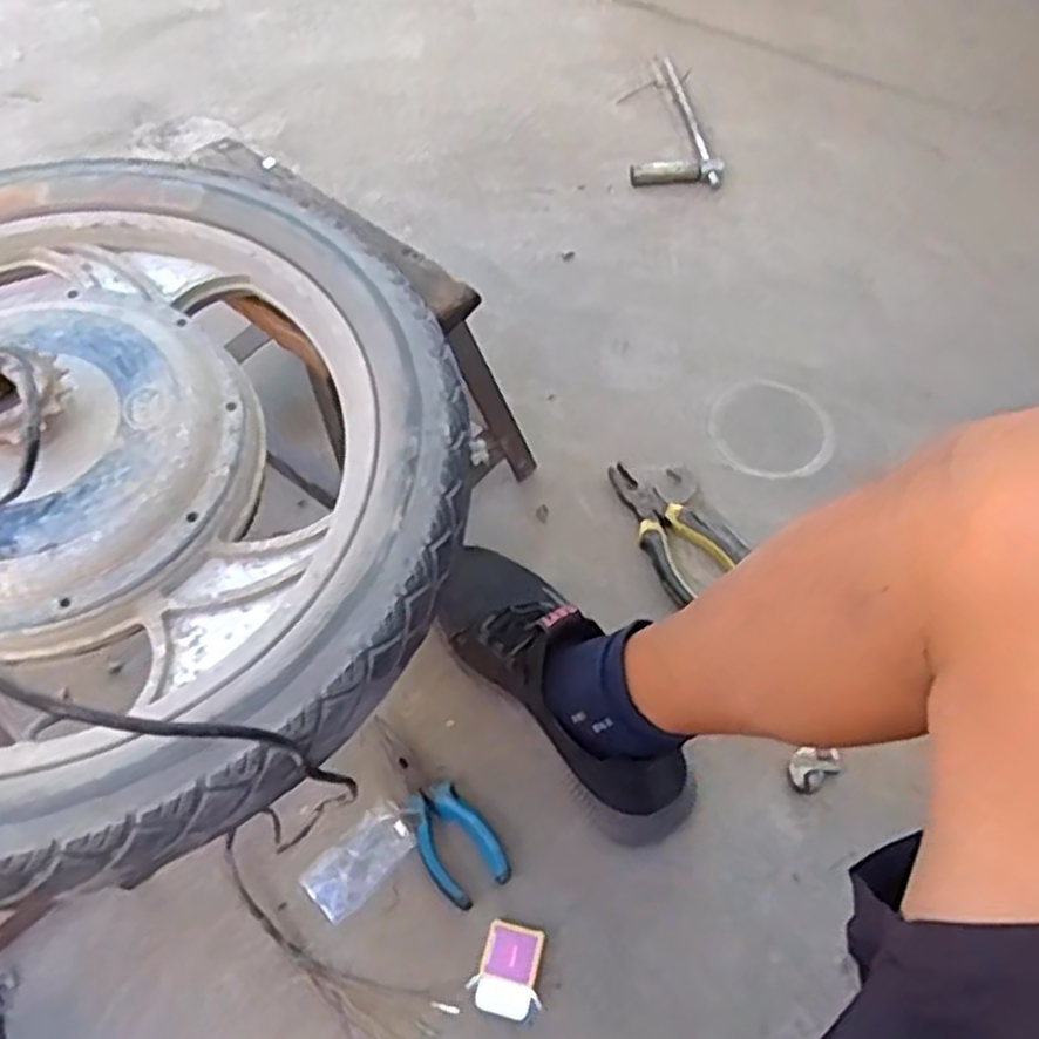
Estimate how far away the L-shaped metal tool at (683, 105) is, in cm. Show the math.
Edges: (666, 56), (666, 184)
True size across the line of sight ≈ 15.4 cm
Apparent size = 184 − 56 = 128 px
Focal length ≈ 900 px
Distance = focal length × true size ÷ apparent size = 900 × 15.4 ÷ 128 = 108.3 cm
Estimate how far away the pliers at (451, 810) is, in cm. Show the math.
Edges: (378, 715), (501, 885)
True size across the line of sight ≈ 16.2 cm
Apparent size = √((501 − 378)² + (885 − 715)²) = 210 px
Distance = focal length × true size ÷ apparent size = 900 × 16.2 ÷ 210 = 69.4 cm
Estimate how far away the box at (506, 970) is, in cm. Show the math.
Edges: (506, 920), (507, 1019)
True size across the line of sight ≈ 7.1 cm
Apparent size = √((507 − 506)² + (1019 − 920)²) = 99 px
Distance = focal length × true size ÷ apparent size = 900 × 7.1 ÷ 99 = 64.5 cm
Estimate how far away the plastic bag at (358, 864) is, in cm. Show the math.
Edges: (315, 904), (404, 820)
True size across the line of sight ≈ 9.3 cm
Apparent size = √((404 − 315)² + (904 − 820)²) = 122 px
Distance = focal length × true size ÷ apparent size = 900 × 9.3 ÷ 122 = 68.6 cm
